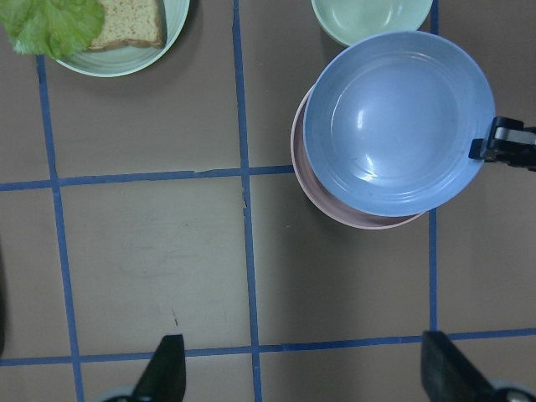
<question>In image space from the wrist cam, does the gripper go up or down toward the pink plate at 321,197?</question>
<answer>Up.</answer>
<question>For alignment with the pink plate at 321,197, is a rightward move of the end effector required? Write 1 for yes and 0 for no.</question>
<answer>1</answer>
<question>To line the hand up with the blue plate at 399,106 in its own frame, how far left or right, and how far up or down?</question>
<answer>Right: 12.6 centimeters, up: 13.1 centimeters.</answer>
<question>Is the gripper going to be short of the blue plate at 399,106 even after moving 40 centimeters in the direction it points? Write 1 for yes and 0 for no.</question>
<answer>0</answer>
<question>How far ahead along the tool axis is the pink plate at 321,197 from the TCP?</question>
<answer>32.7 centimeters.</answer>
